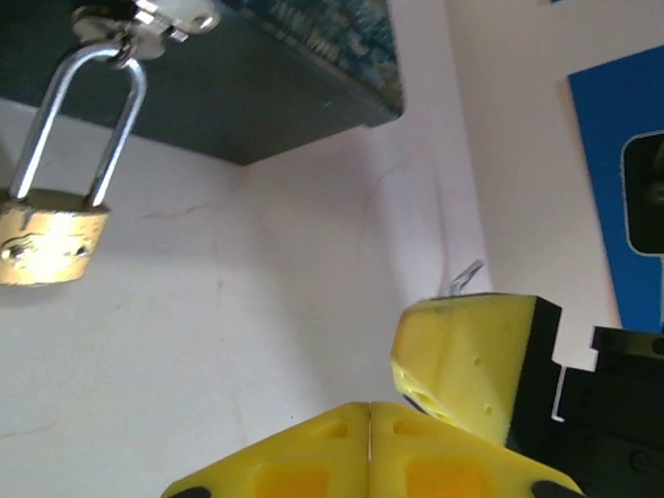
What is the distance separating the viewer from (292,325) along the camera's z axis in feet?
0.880

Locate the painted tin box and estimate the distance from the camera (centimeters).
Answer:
(243, 67), 16.0 centimeters

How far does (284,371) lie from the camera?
0.255 meters

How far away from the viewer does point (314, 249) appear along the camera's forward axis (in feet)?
0.981

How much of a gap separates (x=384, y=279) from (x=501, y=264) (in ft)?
1.179

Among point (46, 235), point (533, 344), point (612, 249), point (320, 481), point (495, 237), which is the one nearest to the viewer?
point (320, 481)

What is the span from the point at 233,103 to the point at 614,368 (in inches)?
6.56

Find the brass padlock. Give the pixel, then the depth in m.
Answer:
[36,235], 0.145 m

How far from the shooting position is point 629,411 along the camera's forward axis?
0.532 feet

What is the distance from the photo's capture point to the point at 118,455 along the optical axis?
0.574 ft

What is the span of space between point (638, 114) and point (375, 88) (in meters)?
0.561

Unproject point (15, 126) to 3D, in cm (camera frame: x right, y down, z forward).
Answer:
(-10.0, -3.9, 16.7)

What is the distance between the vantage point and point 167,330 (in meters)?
0.201

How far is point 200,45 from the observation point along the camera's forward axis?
14.5 centimetres

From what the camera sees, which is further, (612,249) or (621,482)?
(612,249)

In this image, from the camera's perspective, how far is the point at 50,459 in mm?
157

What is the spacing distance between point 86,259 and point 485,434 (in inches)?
5.50

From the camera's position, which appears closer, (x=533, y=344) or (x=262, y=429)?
(x=533, y=344)

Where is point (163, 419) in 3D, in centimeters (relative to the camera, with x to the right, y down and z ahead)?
(-6.1, 6.2, 19.2)
